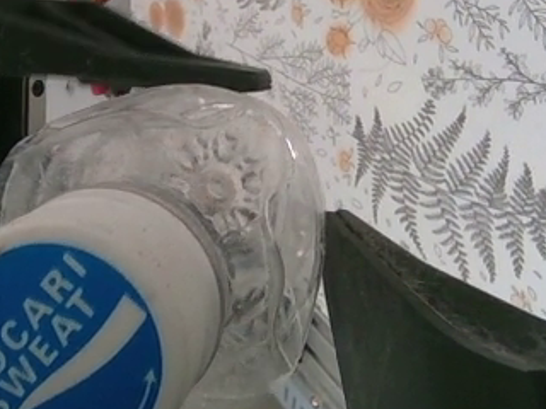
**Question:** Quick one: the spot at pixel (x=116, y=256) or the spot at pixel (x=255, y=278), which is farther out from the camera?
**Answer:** My answer is the spot at pixel (x=255, y=278).

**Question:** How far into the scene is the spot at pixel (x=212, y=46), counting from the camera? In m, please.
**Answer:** 0.573 m.

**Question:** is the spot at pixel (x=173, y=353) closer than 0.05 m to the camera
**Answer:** No

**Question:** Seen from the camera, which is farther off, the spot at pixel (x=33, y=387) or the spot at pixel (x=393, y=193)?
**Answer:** That's the spot at pixel (x=393, y=193).

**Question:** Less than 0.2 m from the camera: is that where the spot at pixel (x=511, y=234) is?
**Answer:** No

